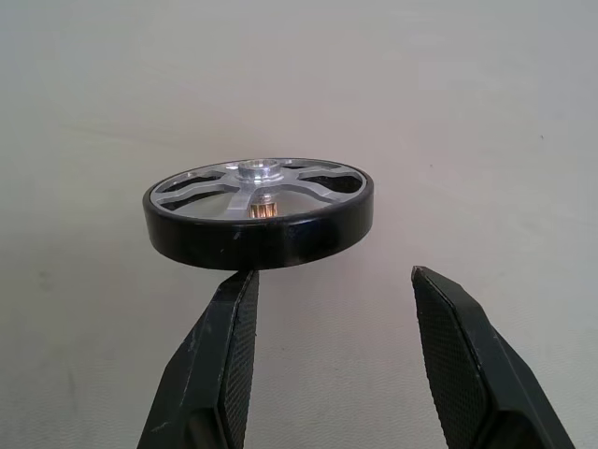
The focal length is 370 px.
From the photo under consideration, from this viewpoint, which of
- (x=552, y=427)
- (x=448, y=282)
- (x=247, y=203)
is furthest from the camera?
(x=247, y=203)

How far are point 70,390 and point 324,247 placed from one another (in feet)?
0.327

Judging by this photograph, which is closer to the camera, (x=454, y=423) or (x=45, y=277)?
(x=454, y=423)

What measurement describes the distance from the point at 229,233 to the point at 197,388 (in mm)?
35

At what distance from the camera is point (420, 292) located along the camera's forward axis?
3.64 inches

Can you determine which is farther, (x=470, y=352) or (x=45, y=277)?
(x=45, y=277)

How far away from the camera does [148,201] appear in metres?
0.106

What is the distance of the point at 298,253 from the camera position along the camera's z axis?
89 mm

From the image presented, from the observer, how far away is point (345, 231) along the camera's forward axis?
95 mm

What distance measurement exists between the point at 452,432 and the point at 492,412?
1.6cm

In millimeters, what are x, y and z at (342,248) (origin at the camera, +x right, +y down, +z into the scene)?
(13, 7, 97)

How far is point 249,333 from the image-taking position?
81 millimetres

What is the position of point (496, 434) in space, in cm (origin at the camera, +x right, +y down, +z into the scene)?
(3.4, 3.6, 6.1)

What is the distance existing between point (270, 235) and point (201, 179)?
7.1 cm

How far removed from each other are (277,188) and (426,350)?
0.074m

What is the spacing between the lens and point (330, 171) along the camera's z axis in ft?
0.473

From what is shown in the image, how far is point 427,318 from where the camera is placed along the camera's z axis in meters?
0.088

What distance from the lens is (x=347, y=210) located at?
0.094 metres

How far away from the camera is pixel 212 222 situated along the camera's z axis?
0.085m

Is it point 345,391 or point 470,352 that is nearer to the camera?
point 470,352

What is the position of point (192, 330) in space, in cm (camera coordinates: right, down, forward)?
(-2.0, 2.1, 7.1)

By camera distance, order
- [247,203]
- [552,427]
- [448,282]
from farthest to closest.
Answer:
[247,203]
[448,282]
[552,427]
